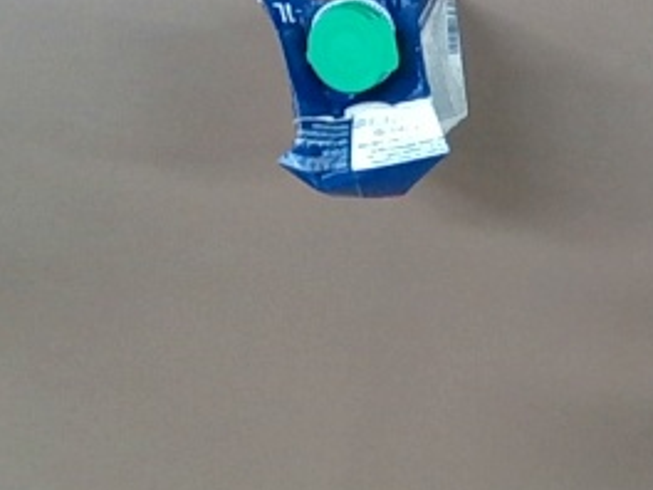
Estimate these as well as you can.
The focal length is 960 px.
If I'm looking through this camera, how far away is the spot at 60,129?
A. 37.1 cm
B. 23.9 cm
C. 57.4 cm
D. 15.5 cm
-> C. 57.4 cm
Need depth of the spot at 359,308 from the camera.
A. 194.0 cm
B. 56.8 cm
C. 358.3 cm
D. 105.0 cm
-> B. 56.8 cm
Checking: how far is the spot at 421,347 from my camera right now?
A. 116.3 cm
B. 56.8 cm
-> B. 56.8 cm
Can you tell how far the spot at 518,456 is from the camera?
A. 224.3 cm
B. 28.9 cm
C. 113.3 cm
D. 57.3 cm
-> D. 57.3 cm
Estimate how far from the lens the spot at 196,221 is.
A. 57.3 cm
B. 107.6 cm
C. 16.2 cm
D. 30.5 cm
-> A. 57.3 cm
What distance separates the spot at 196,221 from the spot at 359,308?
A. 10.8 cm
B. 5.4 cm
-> A. 10.8 cm
